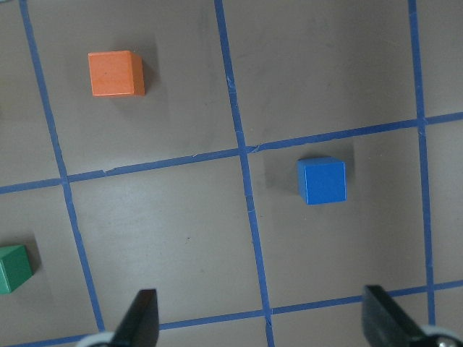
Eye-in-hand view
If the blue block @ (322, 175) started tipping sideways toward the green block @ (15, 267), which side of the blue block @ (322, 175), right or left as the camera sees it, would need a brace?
Left
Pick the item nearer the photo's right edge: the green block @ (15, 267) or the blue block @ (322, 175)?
The blue block
